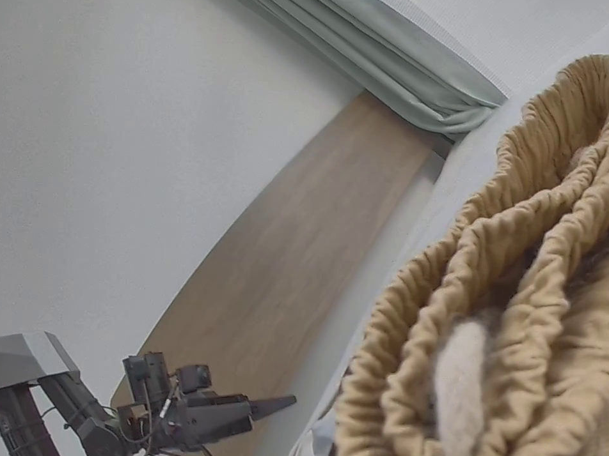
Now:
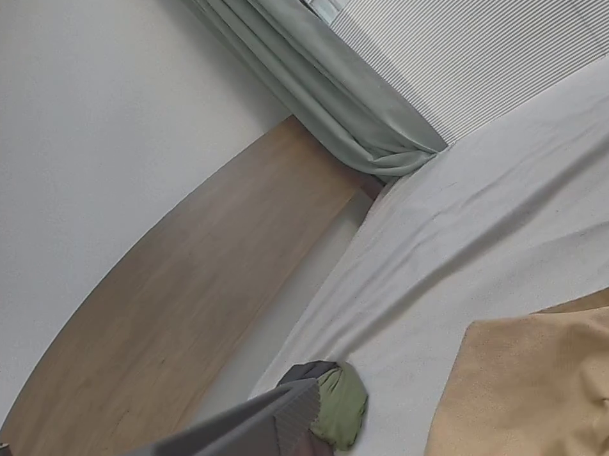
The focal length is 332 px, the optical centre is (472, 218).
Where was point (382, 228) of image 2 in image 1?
[462, 172]
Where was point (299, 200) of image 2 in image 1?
[381, 161]
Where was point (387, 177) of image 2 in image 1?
[456, 135]
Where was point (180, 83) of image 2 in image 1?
[260, 74]
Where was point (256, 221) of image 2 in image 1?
[347, 181]
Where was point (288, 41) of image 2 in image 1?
[353, 23]
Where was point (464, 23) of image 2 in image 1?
out of view
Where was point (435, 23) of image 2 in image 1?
out of view
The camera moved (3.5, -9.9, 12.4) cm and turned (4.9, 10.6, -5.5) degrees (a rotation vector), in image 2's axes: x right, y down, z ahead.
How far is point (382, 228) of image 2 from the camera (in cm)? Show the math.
In image 1: (462, 172)
Lens distortion: small
Without the rotation = (462, 172) rotated by (-4.9, -10.6, 5.5) degrees = (403, 196)
Parallax in y = 196 - 228 = -32 px
Pixels from centre = 196 - 218 = -22 px
Depth = (focal length × move down - pixels from centre × move ahead) / parallax = (332 × (-9.9) - (-22) × 12.4) / (-32) = (-3286.8 - (-272.8)) / (-32) = -3014 / (-32) = 94.2 cm
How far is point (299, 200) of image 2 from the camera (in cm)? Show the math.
In image 1: (381, 161)
Lens distortion: too large to triangulate
Depth by eye ≈ 106.5 cm
